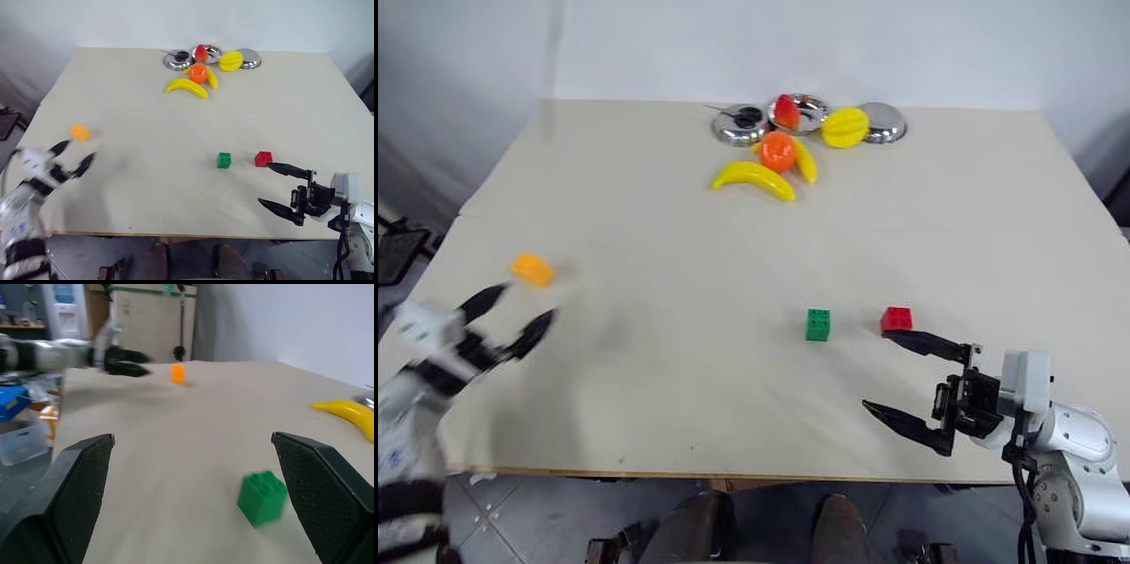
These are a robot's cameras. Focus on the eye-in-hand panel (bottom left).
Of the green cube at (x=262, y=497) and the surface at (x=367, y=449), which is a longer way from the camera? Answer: surface at (x=367, y=449)
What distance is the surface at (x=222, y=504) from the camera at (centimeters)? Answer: 24.6
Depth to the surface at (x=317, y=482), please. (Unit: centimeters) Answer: 7.1
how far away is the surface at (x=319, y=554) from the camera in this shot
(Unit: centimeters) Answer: 7.0
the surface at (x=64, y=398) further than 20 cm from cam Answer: Yes.
